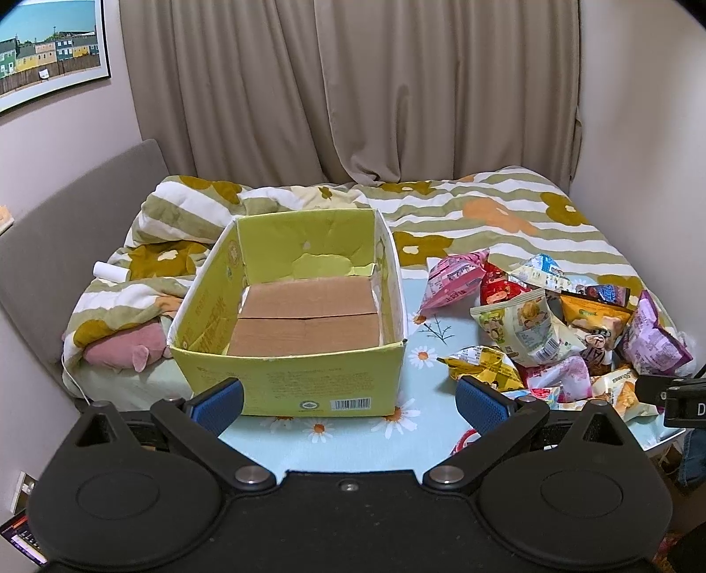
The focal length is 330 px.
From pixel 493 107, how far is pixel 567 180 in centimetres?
51.2

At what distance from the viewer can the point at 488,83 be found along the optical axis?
1.059 metres

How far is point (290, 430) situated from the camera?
1.141ft

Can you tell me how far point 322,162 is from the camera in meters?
1.388

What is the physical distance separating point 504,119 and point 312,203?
0.930m

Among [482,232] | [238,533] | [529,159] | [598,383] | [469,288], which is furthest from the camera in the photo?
[529,159]

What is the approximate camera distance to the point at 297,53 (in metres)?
1.026

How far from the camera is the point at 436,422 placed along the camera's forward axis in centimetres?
34.7

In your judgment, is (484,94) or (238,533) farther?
(484,94)

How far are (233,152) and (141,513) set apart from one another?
1537 millimetres

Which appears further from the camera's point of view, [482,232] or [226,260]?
[482,232]

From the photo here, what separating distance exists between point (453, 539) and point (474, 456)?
0.026 m

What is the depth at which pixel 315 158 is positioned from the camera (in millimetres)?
1355

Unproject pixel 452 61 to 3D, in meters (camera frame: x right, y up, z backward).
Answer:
(0.402, 0.975, -1.004)

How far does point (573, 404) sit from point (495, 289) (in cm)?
18.9

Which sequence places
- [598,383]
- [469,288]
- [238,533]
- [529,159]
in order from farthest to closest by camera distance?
[529,159], [469,288], [598,383], [238,533]

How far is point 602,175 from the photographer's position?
3.259ft

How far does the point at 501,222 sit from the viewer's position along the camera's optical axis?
3.035 ft

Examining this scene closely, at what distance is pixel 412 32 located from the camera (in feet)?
3.036

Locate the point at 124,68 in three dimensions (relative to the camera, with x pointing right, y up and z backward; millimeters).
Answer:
(-1025, 1052, -891)

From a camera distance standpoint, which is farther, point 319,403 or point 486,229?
point 486,229

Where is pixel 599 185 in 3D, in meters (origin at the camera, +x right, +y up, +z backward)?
(1.043, 0.499, -1.020)

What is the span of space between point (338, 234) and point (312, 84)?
1.010 meters
